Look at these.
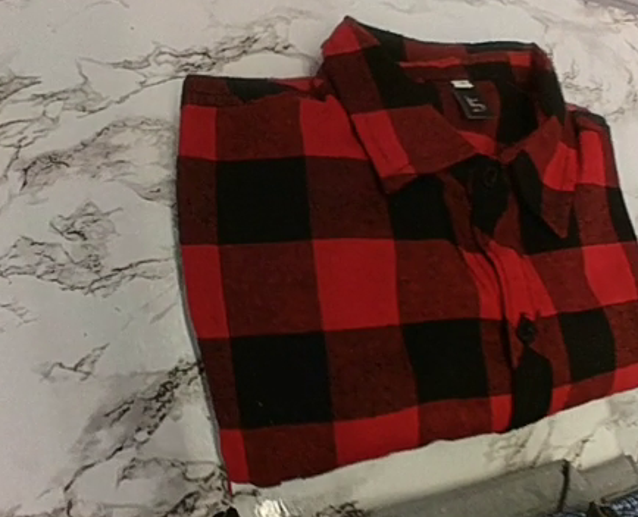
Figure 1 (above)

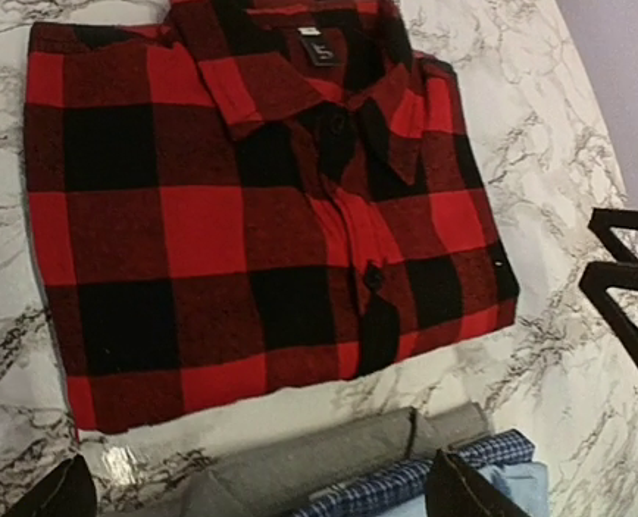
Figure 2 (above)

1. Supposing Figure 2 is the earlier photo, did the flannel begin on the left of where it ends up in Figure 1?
Yes.
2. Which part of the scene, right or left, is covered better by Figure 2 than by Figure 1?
Right.
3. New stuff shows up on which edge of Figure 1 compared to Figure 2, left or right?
Left.
